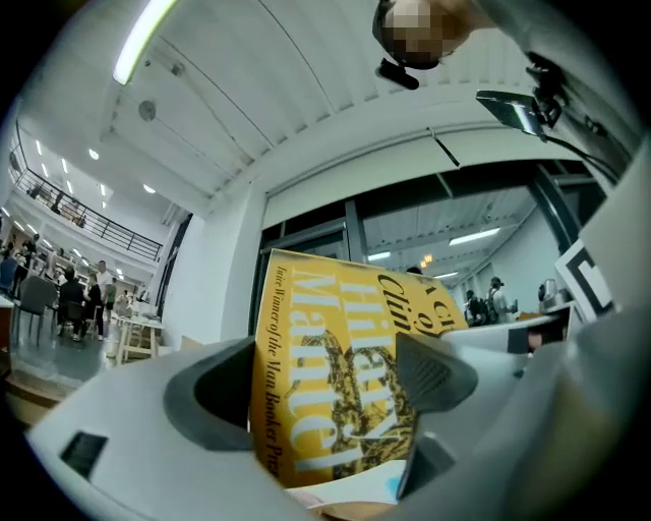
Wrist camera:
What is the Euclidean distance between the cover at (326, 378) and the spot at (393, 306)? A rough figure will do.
Roughly 7 centimetres.
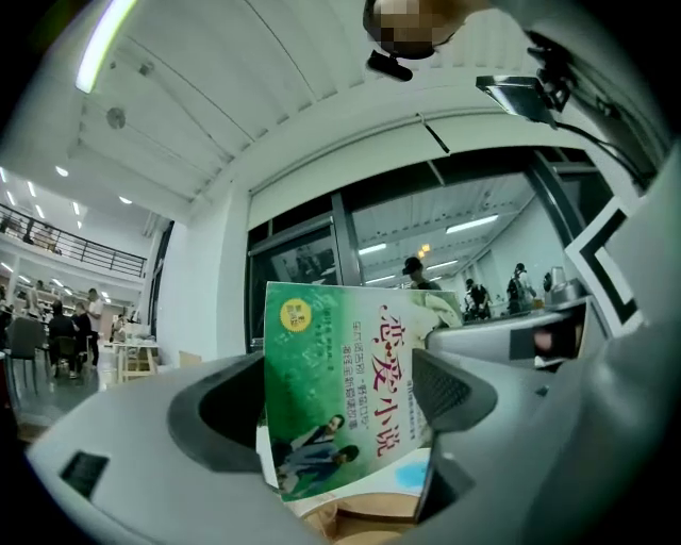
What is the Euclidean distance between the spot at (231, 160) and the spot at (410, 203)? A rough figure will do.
Roughly 261 centimetres.
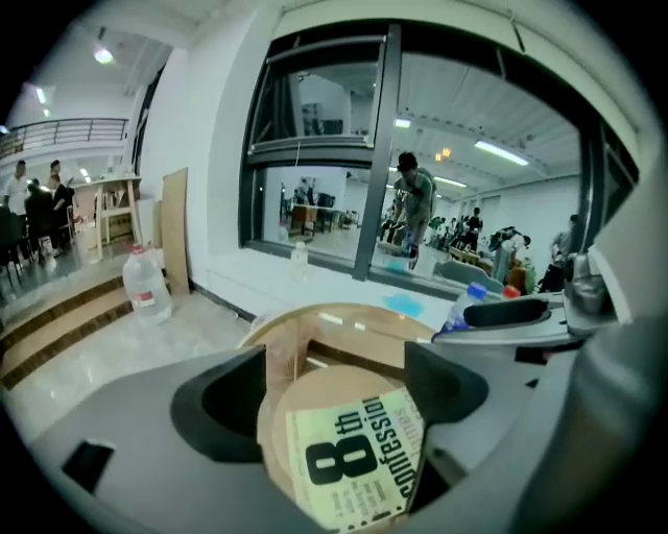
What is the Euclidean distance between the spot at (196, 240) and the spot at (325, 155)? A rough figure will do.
Roughly 101 centimetres.
